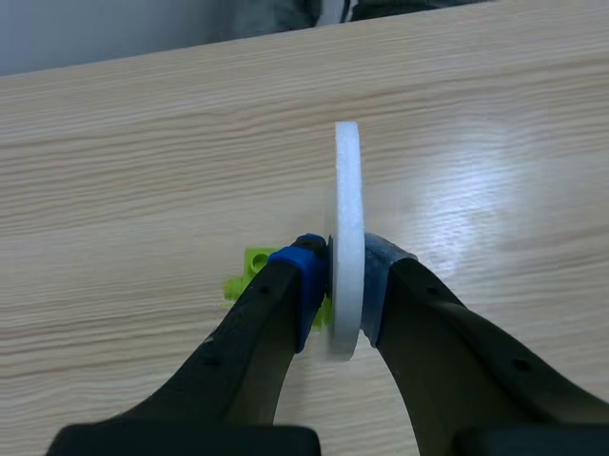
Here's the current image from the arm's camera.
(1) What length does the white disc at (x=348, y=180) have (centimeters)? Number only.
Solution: 8.2
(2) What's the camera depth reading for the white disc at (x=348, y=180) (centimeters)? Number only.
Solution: 12.1
